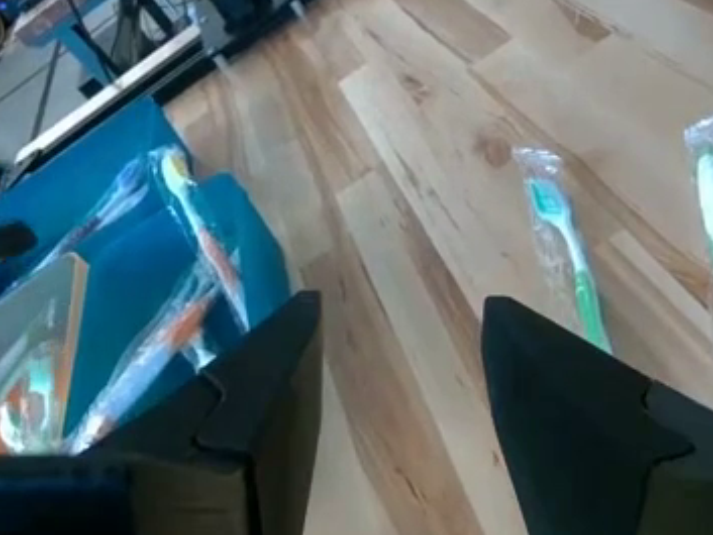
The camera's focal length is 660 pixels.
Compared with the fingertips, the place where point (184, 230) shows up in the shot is higher.
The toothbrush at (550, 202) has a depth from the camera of 361 mm.
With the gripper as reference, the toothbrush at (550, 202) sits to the right.
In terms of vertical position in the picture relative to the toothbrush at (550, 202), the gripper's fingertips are further down.
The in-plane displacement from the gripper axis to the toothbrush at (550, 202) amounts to 100 mm to the right and 58 mm down.
